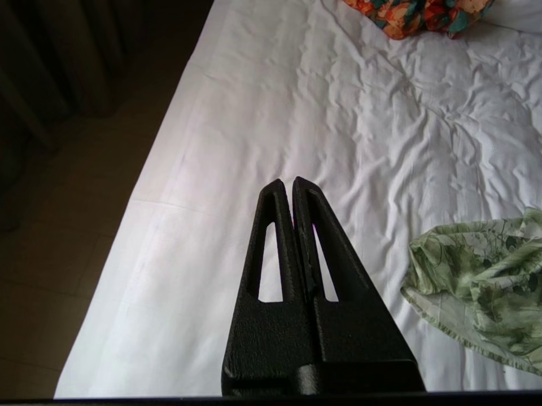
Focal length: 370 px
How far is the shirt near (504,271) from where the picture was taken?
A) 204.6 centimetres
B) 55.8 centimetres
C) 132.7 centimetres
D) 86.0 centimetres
B
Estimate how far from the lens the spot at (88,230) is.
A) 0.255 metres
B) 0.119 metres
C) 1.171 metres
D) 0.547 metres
C
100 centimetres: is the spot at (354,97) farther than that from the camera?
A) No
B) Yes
A
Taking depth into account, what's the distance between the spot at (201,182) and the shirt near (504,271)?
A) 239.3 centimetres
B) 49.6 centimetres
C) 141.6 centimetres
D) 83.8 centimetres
B
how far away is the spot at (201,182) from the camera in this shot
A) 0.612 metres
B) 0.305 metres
A
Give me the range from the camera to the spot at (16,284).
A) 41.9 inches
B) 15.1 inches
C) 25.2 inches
A
